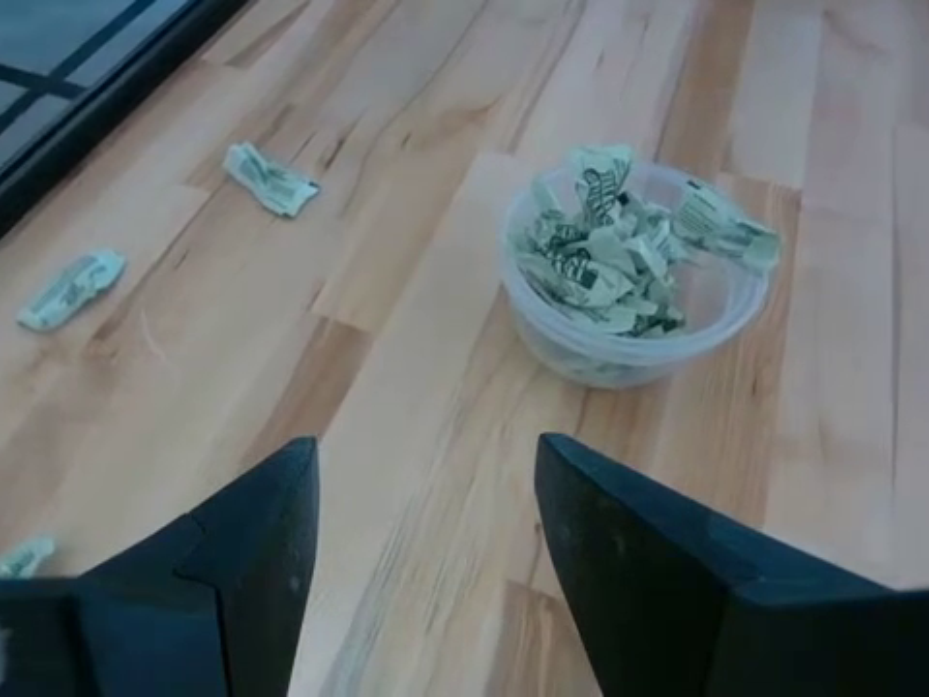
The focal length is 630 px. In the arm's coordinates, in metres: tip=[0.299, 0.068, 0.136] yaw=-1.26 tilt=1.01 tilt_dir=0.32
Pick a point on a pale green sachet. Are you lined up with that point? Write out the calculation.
Pale green sachet: at (283, 190)
Where the gripper would land if it went straight down: (416, 655)
Error right in the image ≈ -0.065 m
Error up in the image ≈ 0.239 m
Image right, in the arm's axes = (cos(yaw), sin(yaw)) = (cos(-1.26), sin(-1.26)) = (0.306, -0.952)
Image up, in the arm's axes = (-sin(yaw), cos(yaw)) = (0.952, 0.306)
Move = error right × image right + error up × image up = -0.065 × (0.306, -0.952) + 0.239 × (0.952, 0.306) = (0.208, 0.135) m
New position = tip + move = (0.299, 0.068) + (0.208, 0.135) = (0.507, 0.203) m
Distance to move = √(0.208² + 0.135²) = 0.248 m
Lined up (within 0.02 m)? 0.248 ≥ 0.02, so no
